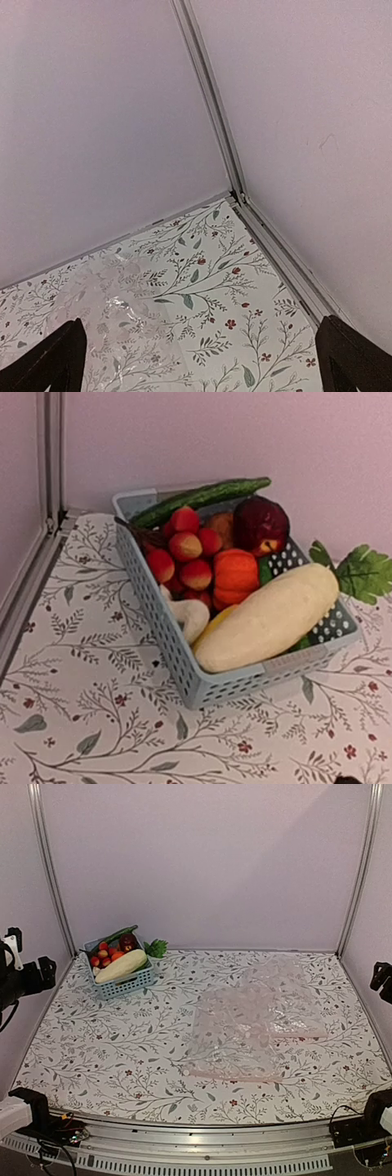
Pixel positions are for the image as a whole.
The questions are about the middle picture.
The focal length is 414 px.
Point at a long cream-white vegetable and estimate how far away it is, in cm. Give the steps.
Position in the image: (267, 617)
Opposite edges: (251, 595), (286, 650)
Span in the image = √((286 - 251)² + (650 - 595)²) = 65 px
Physical span ≈ 6.4 cm
Depth = focal length · physical span / span in the image = 414 · 6.4 / 65 = 40.8 cm
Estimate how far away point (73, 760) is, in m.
0.375
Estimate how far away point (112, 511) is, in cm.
65.4
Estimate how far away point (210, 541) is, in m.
0.501
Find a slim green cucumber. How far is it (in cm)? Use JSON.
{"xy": [204, 498], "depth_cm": 54.0}
